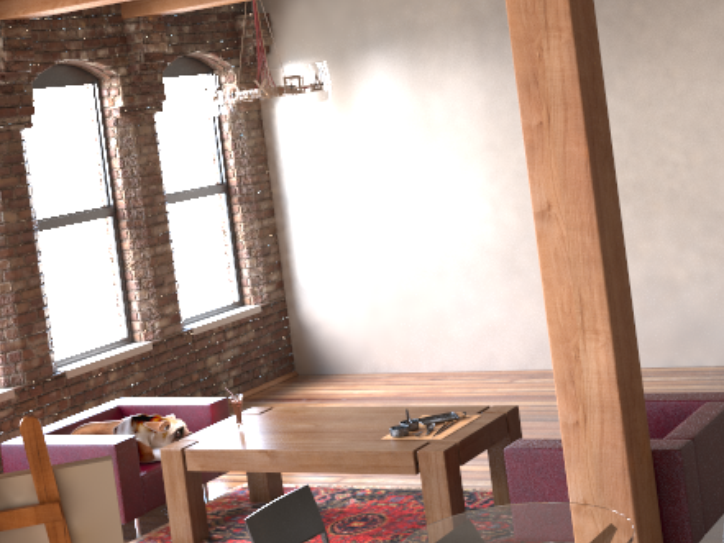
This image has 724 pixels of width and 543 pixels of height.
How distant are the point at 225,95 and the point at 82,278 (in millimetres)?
2781

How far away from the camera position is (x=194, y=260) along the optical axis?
38.9 ft

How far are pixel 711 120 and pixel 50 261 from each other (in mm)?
4876

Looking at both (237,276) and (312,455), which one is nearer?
(312,455)

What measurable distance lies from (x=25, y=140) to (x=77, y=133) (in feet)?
2.30

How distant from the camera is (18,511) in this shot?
338 cm

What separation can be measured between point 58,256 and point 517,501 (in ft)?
15.6

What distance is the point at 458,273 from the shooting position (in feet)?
38.6

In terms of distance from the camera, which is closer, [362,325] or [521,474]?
[521,474]

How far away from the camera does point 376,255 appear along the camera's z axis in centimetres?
1213

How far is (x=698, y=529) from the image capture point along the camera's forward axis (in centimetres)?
659

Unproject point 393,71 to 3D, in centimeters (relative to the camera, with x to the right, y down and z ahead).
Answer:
(25, -163, 1176)

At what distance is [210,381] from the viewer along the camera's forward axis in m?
11.7

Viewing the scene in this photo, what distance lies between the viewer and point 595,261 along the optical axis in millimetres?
6145

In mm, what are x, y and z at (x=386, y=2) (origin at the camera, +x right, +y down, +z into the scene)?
(200, -2187, 11678)

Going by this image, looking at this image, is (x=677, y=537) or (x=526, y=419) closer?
(x=677, y=537)

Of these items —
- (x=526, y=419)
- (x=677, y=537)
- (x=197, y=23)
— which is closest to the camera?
(x=677, y=537)

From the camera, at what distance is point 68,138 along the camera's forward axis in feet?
35.0

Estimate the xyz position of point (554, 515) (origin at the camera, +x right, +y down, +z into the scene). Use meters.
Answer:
(0.61, 0.77, 4.70)

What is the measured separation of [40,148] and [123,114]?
0.78m

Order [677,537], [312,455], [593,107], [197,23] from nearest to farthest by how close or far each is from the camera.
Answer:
[593,107] < [677,537] < [312,455] < [197,23]

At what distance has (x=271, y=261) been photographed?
1250 centimetres

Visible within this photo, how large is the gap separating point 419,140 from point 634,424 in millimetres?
5733
